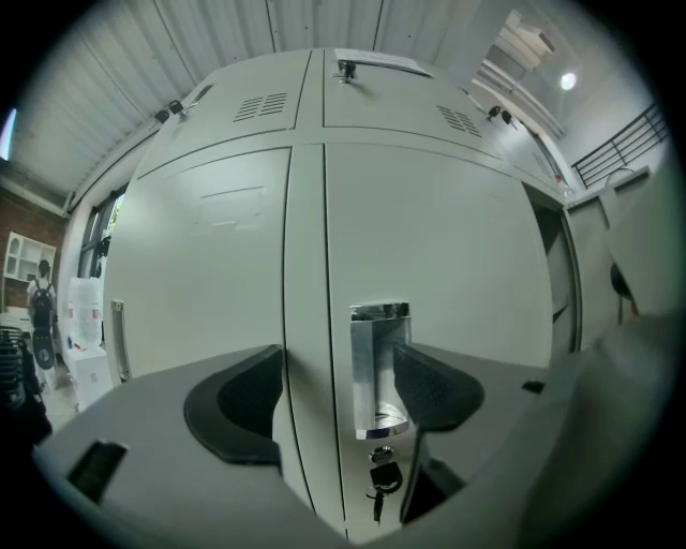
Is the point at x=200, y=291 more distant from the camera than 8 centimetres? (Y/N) Y.
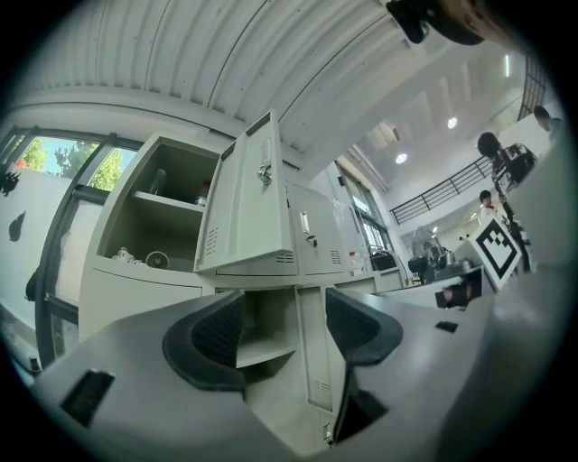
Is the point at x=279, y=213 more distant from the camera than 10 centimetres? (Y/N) Y.
